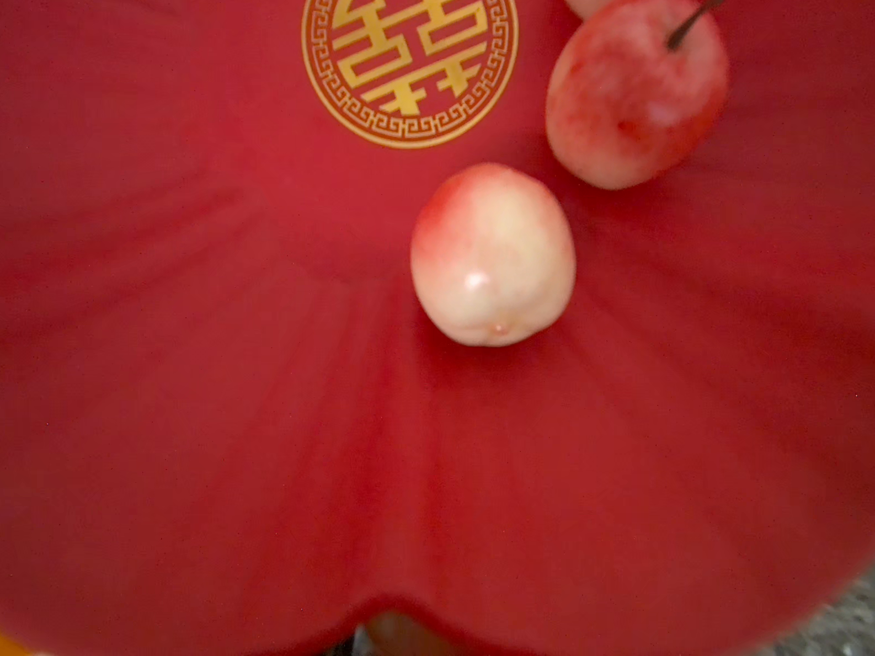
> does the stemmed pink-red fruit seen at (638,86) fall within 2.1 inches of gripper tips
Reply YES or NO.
NO
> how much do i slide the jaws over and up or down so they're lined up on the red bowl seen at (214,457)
left 1.7 inches, up 1.4 inches
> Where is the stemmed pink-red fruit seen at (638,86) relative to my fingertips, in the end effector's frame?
right 1.5 inches, up 3.7 inches, forward 0.8 inches
